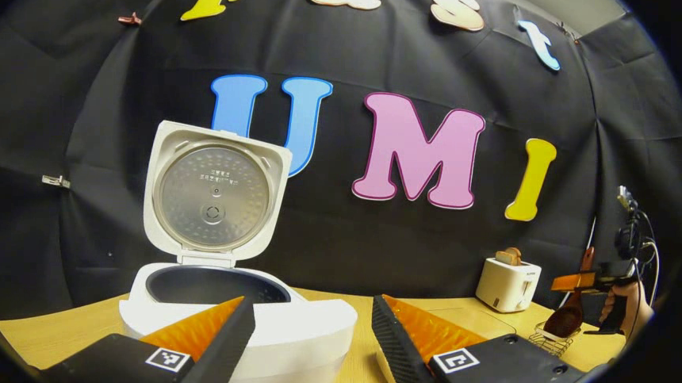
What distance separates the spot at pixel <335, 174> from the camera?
63.9cm.
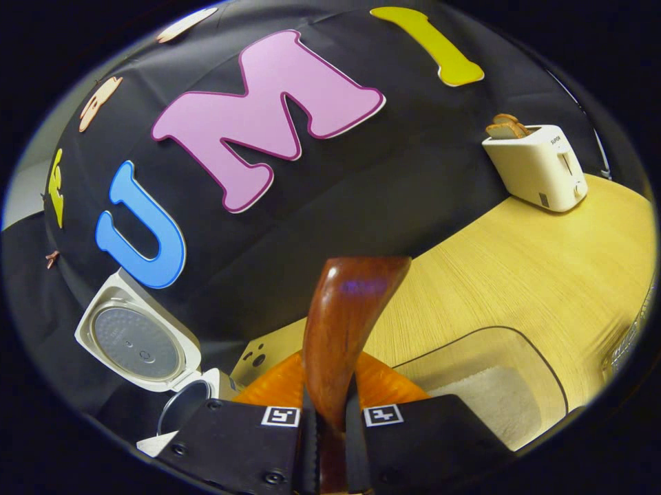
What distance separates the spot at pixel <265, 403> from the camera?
6.9cm.
